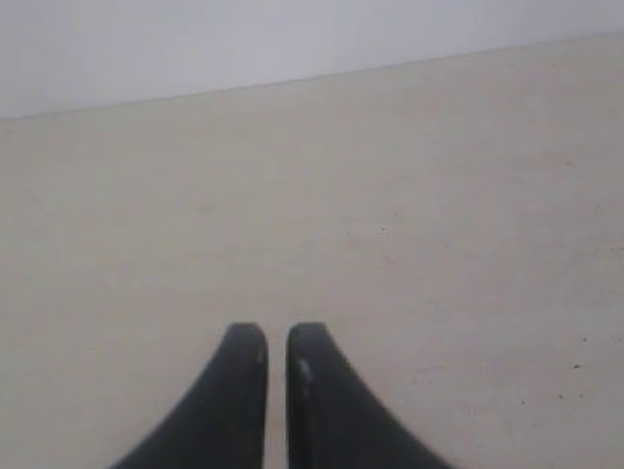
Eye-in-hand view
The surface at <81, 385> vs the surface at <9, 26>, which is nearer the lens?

surface at <81, 385>

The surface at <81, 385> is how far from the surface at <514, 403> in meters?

0.214

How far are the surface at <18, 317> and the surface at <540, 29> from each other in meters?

0.490

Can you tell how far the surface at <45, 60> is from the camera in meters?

0.596

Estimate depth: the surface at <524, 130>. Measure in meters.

0.549

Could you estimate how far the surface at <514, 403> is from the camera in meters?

0.346

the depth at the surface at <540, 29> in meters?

0.654

